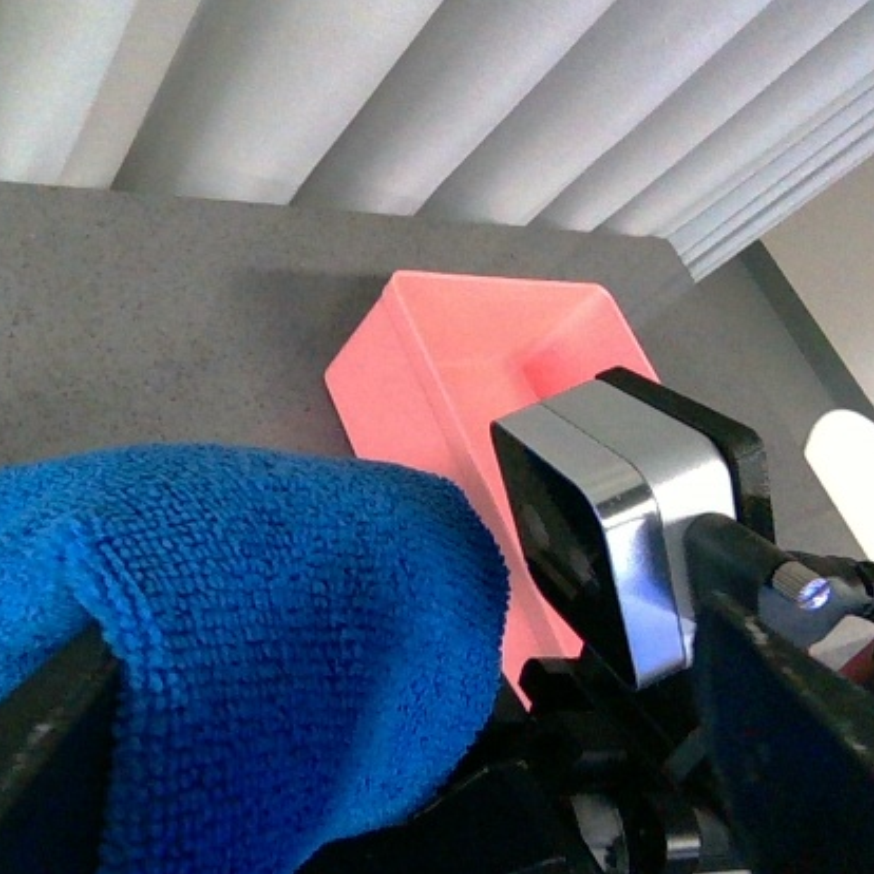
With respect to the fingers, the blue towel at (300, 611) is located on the left.
